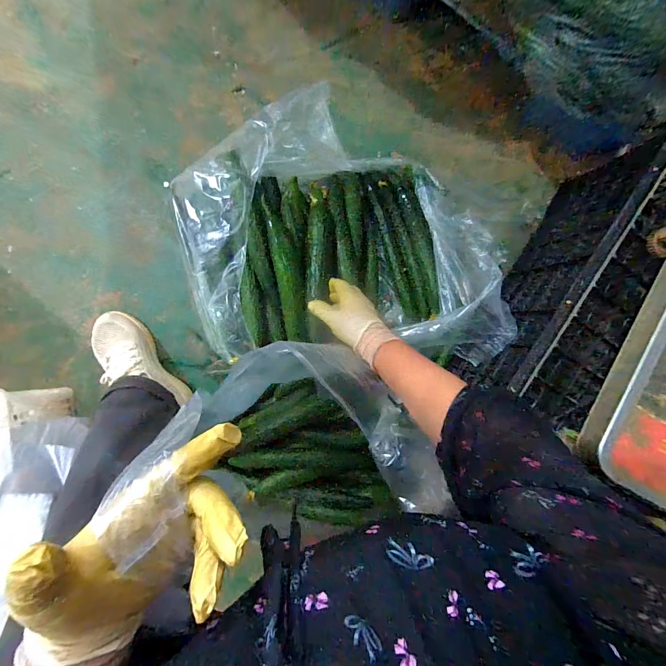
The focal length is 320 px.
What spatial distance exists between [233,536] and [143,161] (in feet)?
2.332

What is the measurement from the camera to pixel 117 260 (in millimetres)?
652

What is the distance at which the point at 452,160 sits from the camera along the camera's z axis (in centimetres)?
67.6

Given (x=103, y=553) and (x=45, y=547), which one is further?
(x=103, y=553)

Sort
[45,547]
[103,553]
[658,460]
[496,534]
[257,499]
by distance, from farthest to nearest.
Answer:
1. [257,499]
2. [496,534]
3. [658,460]
4. [103,553]
5. [45,547]

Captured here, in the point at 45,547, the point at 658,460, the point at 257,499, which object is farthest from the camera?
the point at 257,499

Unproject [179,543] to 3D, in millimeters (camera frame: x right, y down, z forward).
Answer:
(-107, 146, 226)

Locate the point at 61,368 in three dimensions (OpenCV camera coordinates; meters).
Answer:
(-0.540, 0.071, 0.646)

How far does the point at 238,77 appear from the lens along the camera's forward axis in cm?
65.4

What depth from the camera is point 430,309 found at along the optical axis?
2.037 ft

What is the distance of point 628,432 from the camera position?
366mm

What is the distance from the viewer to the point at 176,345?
0.644 metres

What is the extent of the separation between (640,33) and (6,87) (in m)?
1.076

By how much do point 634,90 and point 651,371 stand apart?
0.388 m

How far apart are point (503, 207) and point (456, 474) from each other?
0.535 metres

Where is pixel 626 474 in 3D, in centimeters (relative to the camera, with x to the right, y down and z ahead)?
(33.4, 16.1, 37.0)

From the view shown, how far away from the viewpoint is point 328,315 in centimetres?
49.0

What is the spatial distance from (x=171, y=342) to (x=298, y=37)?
2.158 feet

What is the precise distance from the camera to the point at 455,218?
592 mm

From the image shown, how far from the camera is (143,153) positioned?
640 millimetres

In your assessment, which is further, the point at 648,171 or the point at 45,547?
the point at 648,171

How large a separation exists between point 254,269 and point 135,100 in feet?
1.487
